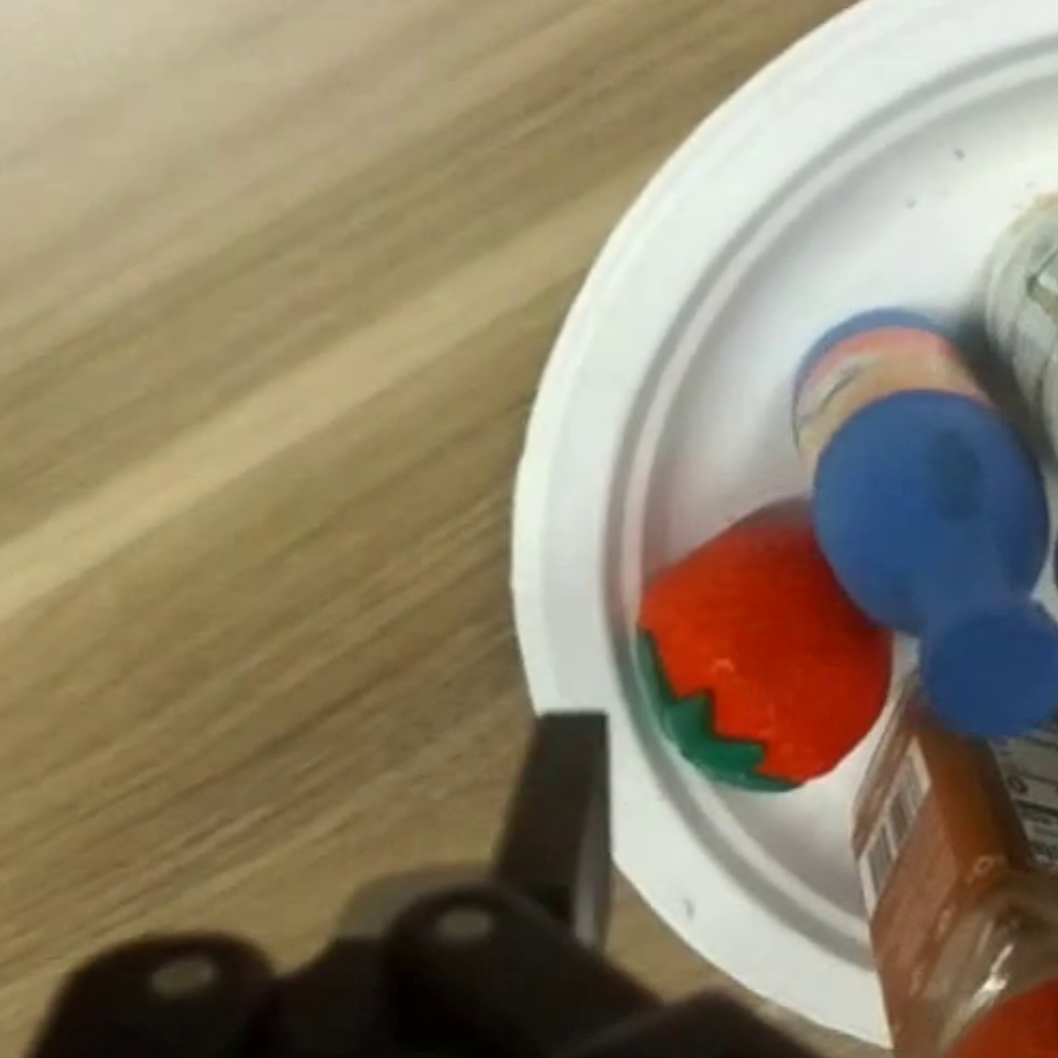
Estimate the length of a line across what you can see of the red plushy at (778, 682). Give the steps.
Real size ≈ 4.2 cm
Opposite edges: (687, 556), (835, 760)
Apparent size = √((835 - 687)² + (760 - 556)²) = 252 px
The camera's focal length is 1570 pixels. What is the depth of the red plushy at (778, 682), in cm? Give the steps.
Distance = focal length × real size / apparent size = 1570 × 4.2 / 252 = 26.2 cm
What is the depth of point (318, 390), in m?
0.276
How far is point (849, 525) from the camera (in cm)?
21.7
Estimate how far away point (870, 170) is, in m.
0.252
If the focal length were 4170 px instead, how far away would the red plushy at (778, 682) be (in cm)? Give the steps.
Distance = focal length × real size / apparent size = 4170 × 4.2 / 252 = 69.5 cm
